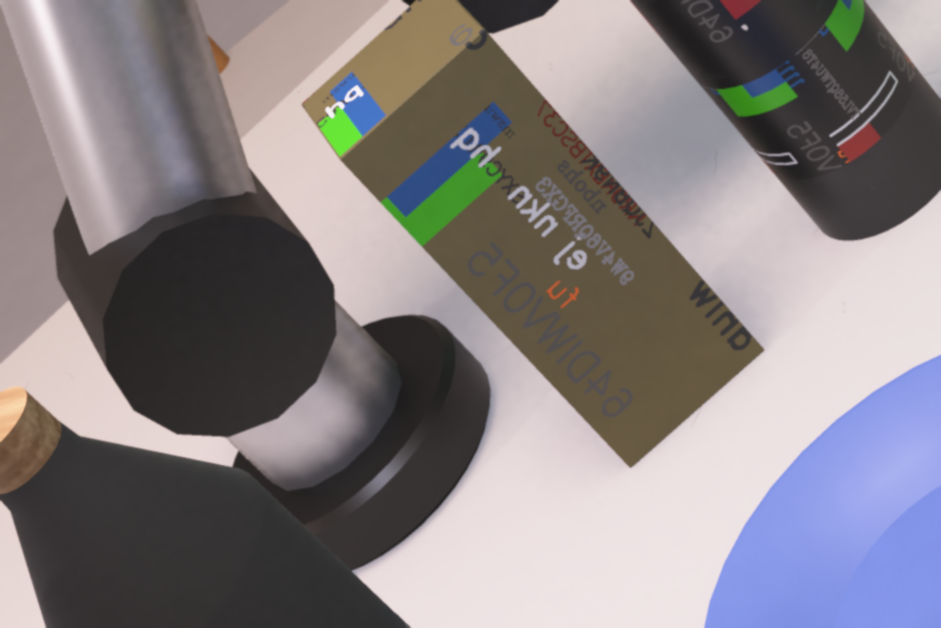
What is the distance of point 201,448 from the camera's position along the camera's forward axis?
4.750 ft

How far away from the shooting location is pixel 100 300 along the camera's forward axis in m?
1.196

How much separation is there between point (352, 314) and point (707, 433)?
318 millimetres

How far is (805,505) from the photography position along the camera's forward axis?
1067 millimetres

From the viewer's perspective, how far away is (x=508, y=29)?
5.082 ft

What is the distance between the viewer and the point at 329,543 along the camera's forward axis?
1.259 metres

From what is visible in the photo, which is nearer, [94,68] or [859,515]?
[859,515]

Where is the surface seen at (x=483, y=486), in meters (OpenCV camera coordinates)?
(0.006, 0.078, 1.254)

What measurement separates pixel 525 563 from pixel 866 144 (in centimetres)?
23.0

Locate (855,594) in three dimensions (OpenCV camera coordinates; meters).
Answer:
(0.144, 0.105, 1.036)

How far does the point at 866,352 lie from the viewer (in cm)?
113.9

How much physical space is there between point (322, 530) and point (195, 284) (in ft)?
0.446

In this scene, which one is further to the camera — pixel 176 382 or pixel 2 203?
pixel 2 203

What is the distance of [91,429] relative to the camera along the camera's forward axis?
1.545 m

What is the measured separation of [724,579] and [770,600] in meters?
0.020

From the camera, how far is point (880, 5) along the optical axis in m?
1.315

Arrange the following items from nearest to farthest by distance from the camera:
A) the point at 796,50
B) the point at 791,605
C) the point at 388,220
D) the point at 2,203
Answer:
the point at 791,605
the point at 796,50
the point at 388,220
the point at 2,203
